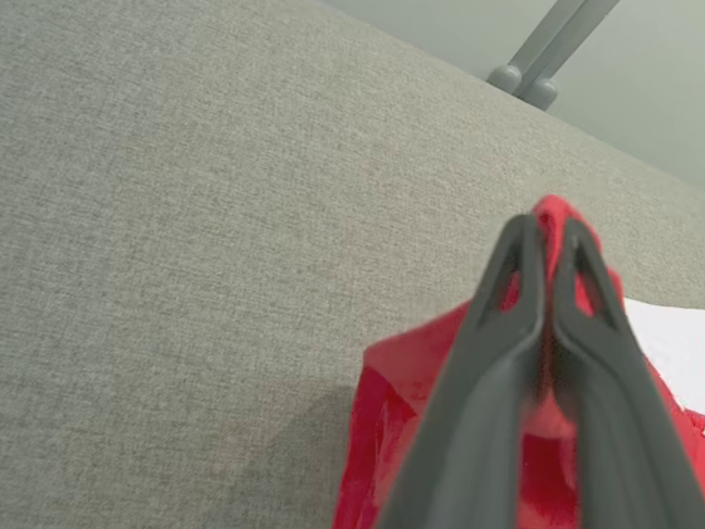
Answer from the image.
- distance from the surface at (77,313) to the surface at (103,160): 6.4 cm
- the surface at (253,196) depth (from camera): 27.2 cm
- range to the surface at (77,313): 22.1 cm
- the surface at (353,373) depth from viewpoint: 24.6 cm
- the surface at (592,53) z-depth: 69.6 cm
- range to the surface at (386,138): 32.9 cm
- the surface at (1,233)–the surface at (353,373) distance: 12.2 cm
